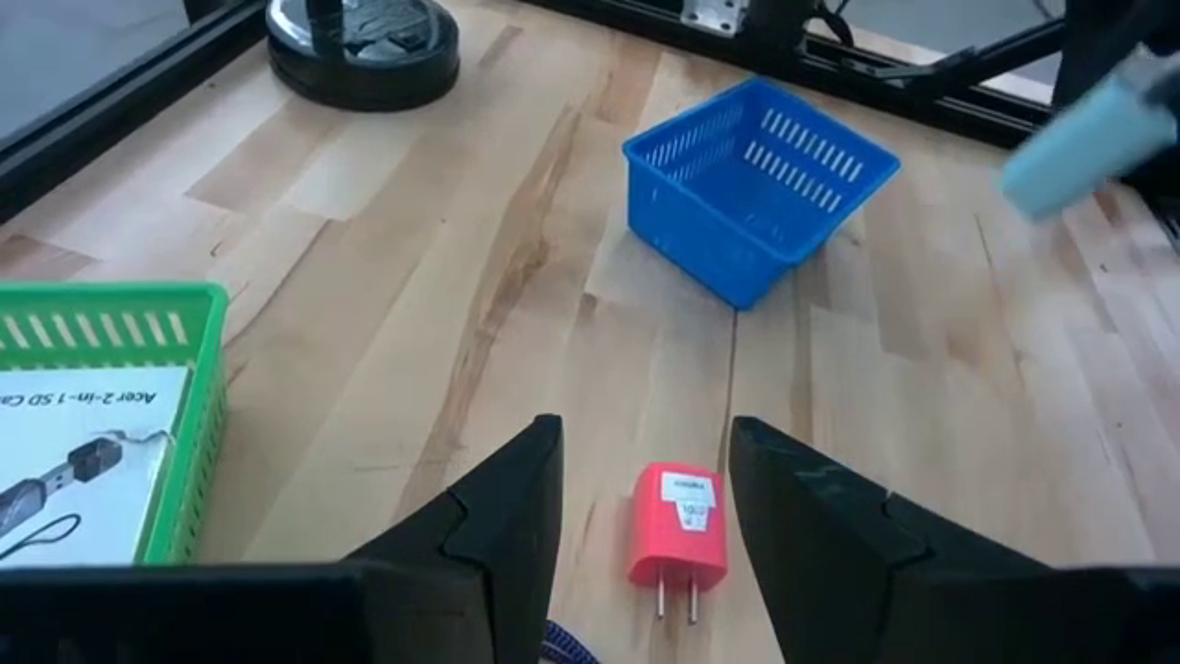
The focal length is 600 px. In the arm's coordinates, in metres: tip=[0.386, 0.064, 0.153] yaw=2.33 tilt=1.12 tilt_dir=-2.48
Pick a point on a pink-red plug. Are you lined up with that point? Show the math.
Pink-red plug: at (673, 528)
Spot straight below the gripper: (547, 663)
Error right in the picture: about 0.038 m
Error up in the picture: about 0.037 m
Picture right, in the arm's axes = (cos(yaw), sin(yaw)) = (cos(2.33), sin(2.33)) = (-0.688, 0.725)
Picture up, in the arm's axes = (-sin(yaw), cos(yaw)) = (-0.725, -0.688)
Move = error right * picture right + error up * picture up = 0.038 * (-0.688, 0.725) + 0.037 * (-0.725, -0.688) = (-0.053, 0.002) m
Goal = tip + move = (0.386, 0.064) + (-0.053, 0.002) = (0.333, 0.066) m
Length of the move = sqrt((-0.053)^2 + 0.002^2) = 0.053 m
Lined up (within 0.02 m)? 0.053 >= 0.02, so no
